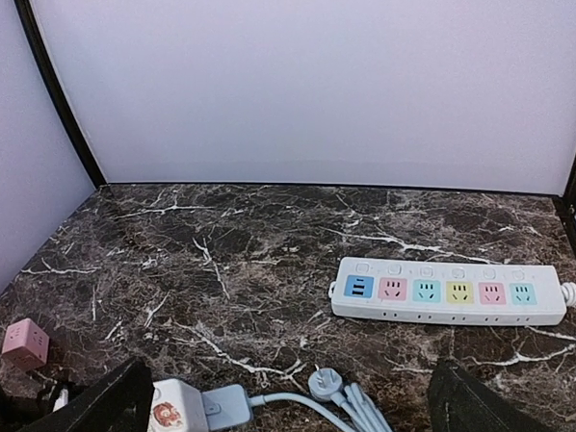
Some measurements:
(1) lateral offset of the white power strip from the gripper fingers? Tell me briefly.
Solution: Maybe 214 mm right.
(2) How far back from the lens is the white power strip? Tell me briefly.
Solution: About 346 mm.
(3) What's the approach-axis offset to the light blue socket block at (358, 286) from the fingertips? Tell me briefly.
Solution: 257 mm or so.
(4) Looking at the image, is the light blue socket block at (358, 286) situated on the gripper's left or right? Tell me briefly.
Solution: Right, no doubt.
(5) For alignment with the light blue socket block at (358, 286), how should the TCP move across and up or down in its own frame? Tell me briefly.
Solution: The gripper should go 83 mm right and 163 mm down.
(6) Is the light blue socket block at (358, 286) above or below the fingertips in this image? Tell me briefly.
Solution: In the image, the light blue socket block at (358, 286) is above the fingertips.
